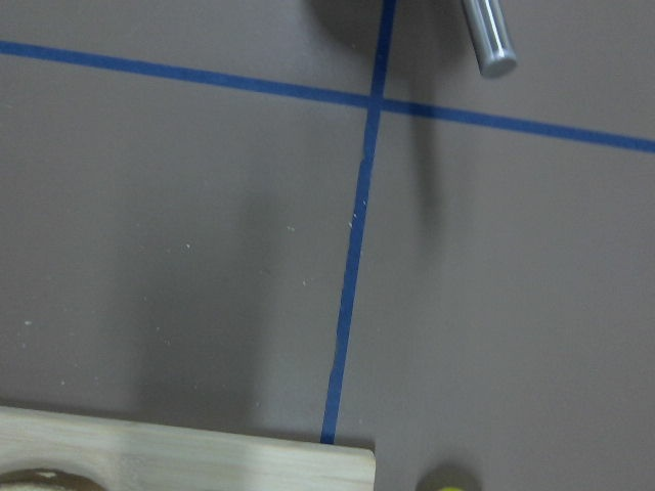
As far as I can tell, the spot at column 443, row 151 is 36.4 centimeters from the camera.
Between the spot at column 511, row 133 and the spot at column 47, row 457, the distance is 41.4 centimeters.
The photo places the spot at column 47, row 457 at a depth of 33.1 centimeters.
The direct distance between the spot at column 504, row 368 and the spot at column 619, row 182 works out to 17.0 centimeters.
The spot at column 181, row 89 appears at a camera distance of 36.2 centimeters.
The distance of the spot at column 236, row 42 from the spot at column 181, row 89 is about 5.6 centimeters.
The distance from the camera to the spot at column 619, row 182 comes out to 36.6 centimeters.
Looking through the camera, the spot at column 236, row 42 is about 36.4 centimeters away.
